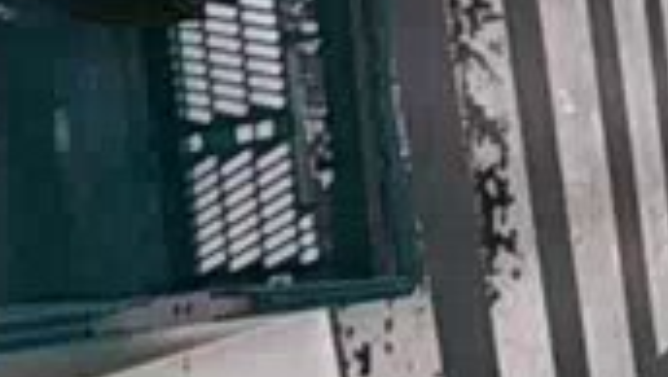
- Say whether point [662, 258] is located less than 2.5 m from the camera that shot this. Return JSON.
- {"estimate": false}
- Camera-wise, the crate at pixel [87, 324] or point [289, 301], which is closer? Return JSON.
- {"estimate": "crate at pixel [87, 324]"}
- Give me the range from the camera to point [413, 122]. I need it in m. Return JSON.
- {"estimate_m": 2.24}
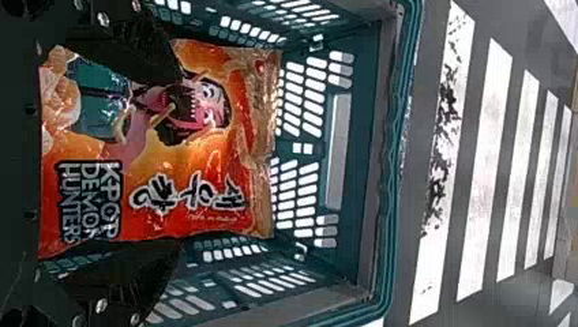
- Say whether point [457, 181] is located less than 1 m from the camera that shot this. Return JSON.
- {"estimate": false}
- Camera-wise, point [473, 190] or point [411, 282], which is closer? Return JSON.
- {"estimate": "point [411, 282]"}
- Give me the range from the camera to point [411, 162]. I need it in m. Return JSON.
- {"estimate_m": 1.87}
